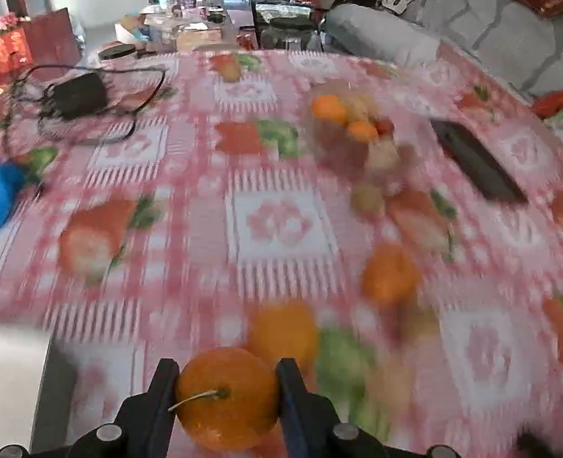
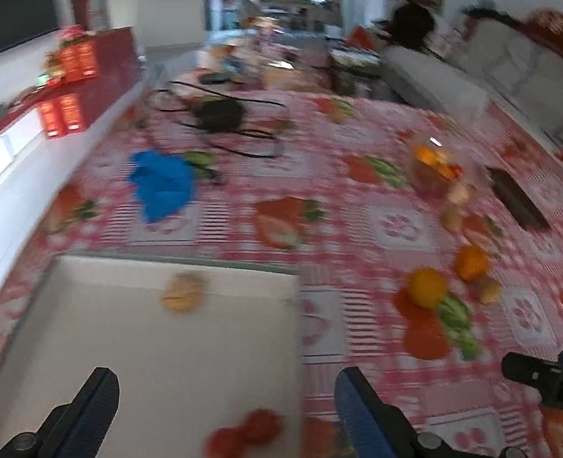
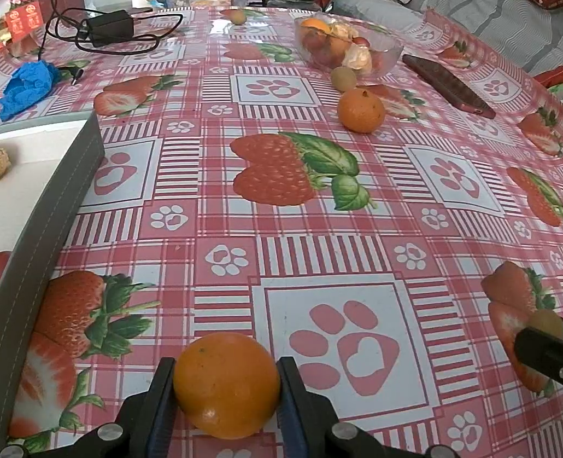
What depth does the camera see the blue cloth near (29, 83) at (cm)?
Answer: 28 cm
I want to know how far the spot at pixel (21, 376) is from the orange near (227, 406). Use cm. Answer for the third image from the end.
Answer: 15 cm
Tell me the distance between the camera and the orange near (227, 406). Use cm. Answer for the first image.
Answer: 8 cm
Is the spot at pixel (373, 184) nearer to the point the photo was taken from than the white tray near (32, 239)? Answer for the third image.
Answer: No
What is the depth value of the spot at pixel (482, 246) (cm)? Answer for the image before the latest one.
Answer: 35 cm
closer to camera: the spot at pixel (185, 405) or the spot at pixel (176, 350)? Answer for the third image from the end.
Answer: The spot at pixel (185, 405)
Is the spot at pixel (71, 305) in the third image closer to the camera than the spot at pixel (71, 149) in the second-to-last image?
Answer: Yes
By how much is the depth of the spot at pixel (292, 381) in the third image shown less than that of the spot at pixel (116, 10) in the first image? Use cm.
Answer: 320 cm
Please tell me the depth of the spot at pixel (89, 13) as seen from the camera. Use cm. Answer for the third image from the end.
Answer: 316 cm
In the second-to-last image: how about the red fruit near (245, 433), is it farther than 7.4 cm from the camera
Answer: Yes
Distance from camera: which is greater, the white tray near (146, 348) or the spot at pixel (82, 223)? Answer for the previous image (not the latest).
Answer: The spot at pixel (82, 223)
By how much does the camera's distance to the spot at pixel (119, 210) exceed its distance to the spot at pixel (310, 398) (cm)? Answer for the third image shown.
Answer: 8 cm
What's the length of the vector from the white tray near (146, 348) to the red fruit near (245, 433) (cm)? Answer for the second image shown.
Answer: 10 cm
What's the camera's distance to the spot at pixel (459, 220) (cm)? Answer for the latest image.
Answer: 20 cm
